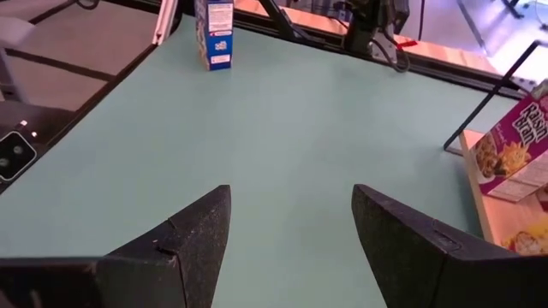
Q: How far to the side of the end effector does the box located at 510,150 lie, in centimetres? No need to be exact.
A: Right by 25 centimeters.
Q: How far away from the viewer does the box located at 510,150 sit, in centimetres? No need to be exact.
A: 30 centimeters.
